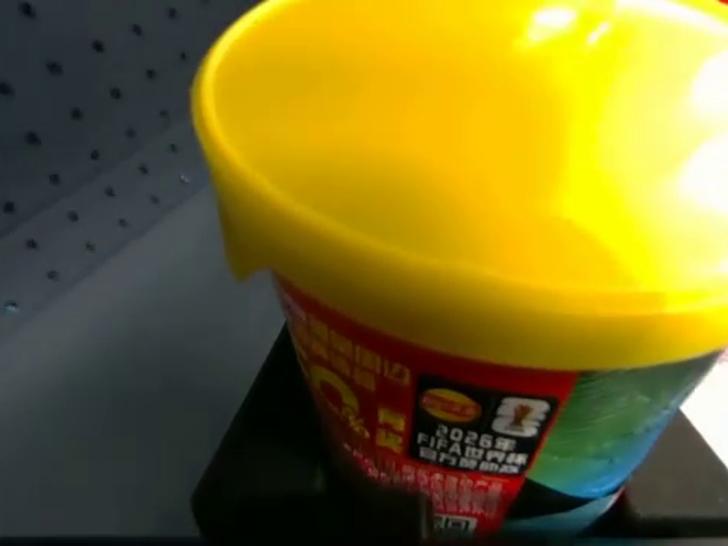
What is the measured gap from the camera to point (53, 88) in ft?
0.805

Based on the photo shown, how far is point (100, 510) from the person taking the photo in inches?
8.41

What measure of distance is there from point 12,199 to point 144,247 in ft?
0.252

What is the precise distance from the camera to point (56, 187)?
266 mm

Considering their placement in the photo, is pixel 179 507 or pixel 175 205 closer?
pixel 179 507

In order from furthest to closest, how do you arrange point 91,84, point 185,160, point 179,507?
point 185,160 > point 91,84 > point 179,507

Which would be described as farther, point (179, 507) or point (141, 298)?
point (141, 298)

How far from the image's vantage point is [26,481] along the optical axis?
222 mm

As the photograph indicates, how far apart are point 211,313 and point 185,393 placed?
0.049 meters

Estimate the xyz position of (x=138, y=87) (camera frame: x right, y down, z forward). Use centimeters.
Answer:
(-12.5, -10.3, 28.5)

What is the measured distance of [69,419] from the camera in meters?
0.241

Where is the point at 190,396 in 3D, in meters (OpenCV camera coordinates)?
(-0.085, 0.061, 0.248)

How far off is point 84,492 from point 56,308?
0.365 feet

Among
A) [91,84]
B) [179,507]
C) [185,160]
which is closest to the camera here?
[179,507]

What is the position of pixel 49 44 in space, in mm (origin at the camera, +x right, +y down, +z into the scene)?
(-143, -104, 236)

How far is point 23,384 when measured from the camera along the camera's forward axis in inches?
9.99

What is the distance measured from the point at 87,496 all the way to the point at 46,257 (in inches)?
5.14

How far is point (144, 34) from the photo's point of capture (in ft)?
0.914

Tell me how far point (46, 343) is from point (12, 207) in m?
0.072

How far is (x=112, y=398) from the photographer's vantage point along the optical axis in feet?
0.814

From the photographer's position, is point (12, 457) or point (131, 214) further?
point (131, 214)

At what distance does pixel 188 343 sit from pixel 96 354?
0.151ft

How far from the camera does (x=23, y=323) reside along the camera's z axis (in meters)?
0.277
